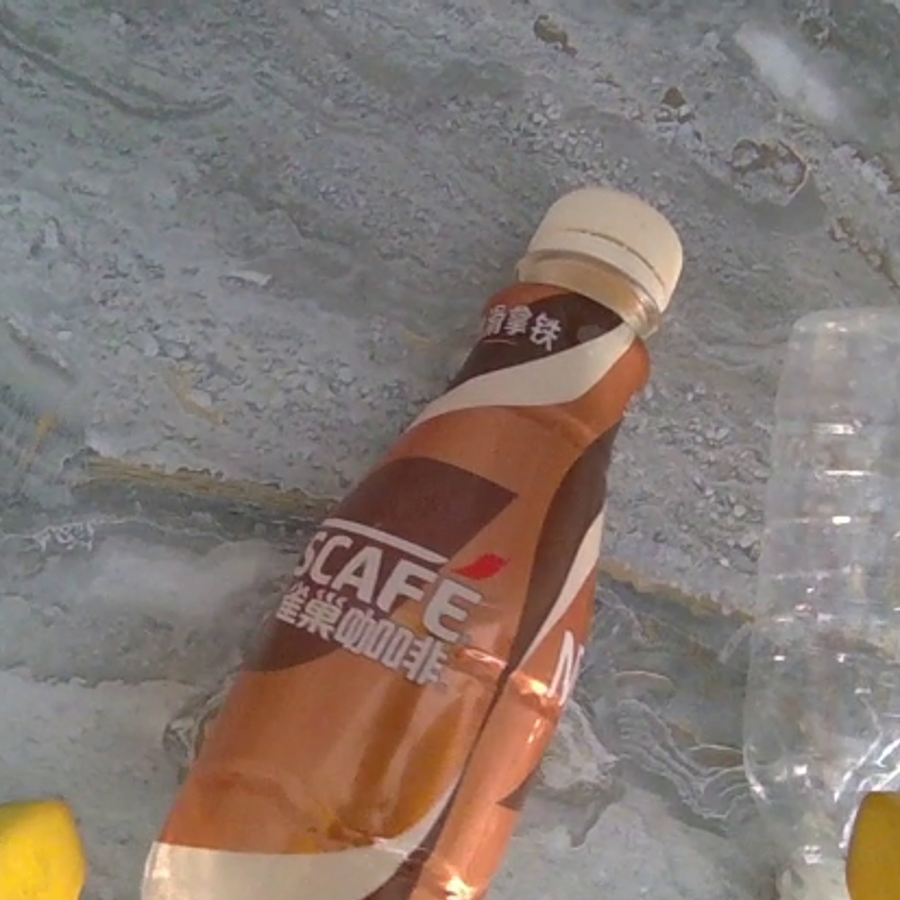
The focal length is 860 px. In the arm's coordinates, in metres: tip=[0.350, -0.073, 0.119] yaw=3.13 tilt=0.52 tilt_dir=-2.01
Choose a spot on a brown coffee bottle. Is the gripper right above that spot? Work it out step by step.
Brown coffee bottle: pixel (419, 722)
Going straight down, the gripper lands at: (394, 748)
Offset right in the picture ≈ 0.004 m
Offset up in the picture ≈ 0.004 m
Picture right, in the arm's axes = (cos(yaw), sin(yaw)) = (cos(3.13), sin(3.13)) = (-1.000, 0.012)
Picture up, in the arm's axes = (-sin(yaw), cos(yaw)) = (-0.012, -1.000)
Move = offset right × picture right + offset up × picture up = 0.004 × (-1.000, 0.012) + 0.004 × (-0.012, -1.000) = (-0.004, -0.004) m
New position = tip + move = (0.350, -0.073) + (-0.004, -0.004) = (0.346, -0.077) m
Length of the move = √((-0.004)² + (-0.004)²) = 0.006 m
Lined up (within 0.02 m)? 0.006 < 0.02, so yes
